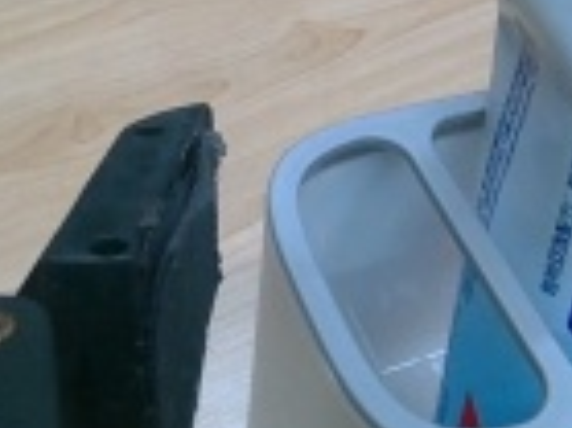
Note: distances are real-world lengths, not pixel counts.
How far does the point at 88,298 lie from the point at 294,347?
0.351 feet

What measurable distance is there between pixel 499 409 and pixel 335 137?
2.63 inches

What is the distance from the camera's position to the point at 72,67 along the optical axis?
346mm

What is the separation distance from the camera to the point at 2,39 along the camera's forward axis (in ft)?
1.153

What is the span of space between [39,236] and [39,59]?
8.5 cm

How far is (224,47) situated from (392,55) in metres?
0.071

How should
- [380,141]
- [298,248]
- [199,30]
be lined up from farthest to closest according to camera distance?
[199,30] > [380,141] > [298,248]

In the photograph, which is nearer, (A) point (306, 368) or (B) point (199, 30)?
(A) point (306, 368)

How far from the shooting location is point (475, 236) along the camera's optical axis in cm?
17.3

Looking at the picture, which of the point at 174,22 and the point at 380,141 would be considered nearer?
the point at 380,141

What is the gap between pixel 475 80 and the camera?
366mm

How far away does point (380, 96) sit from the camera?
0.355 meters

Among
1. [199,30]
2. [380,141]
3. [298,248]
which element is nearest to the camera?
[298,248]

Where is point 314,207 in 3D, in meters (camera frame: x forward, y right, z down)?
(0.188, 0.006, -0.002)

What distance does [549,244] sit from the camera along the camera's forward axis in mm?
170

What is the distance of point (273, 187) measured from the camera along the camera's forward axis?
17.5cm

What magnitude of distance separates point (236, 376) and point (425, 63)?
0.163 metres

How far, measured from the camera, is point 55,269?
7.2 cm

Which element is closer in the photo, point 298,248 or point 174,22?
point 298,248

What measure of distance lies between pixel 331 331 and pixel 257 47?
0.741 feet

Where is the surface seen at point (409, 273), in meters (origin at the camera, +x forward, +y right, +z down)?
(0.232, 0.032, 0.015)

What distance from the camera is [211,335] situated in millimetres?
284

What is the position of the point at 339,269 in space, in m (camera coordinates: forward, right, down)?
(0.214, 0.013, 0.013)
